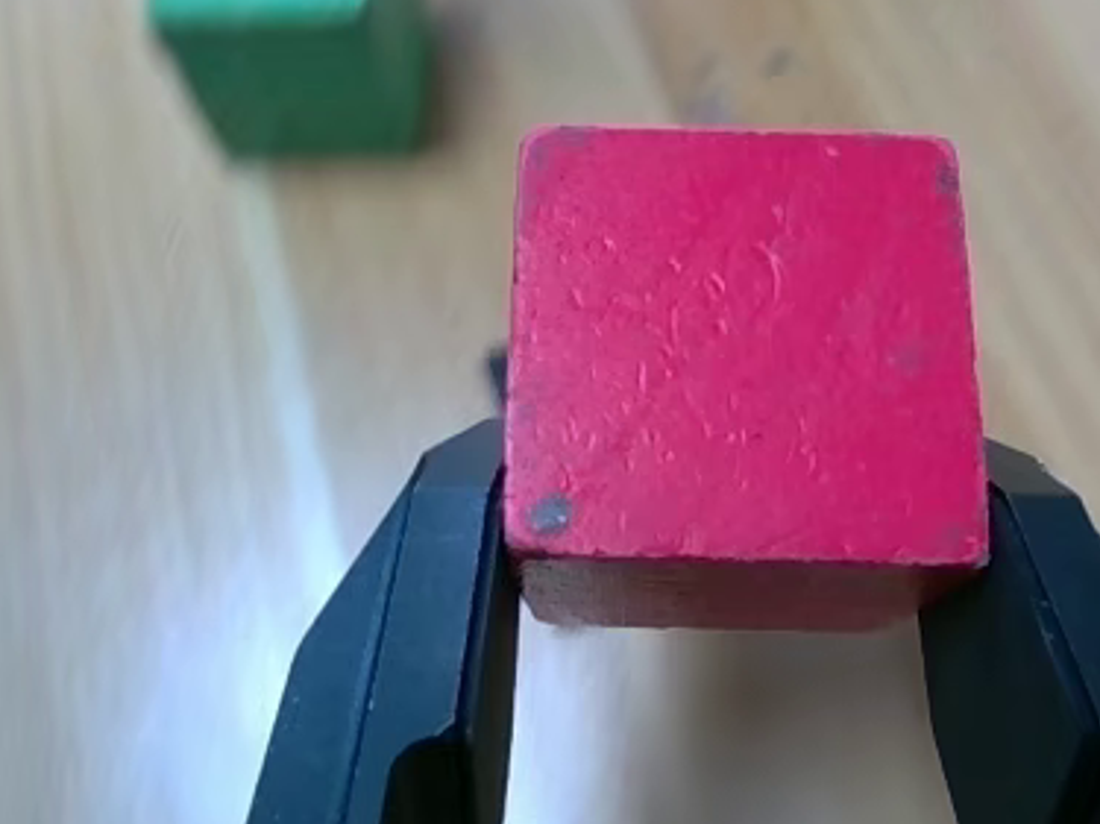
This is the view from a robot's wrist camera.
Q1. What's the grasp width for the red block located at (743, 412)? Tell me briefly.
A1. That'd be about 4.2 cm.

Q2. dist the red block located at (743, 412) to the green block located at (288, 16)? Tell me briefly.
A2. ~14.6 cm

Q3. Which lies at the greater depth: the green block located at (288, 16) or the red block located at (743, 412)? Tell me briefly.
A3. The green block is farther.

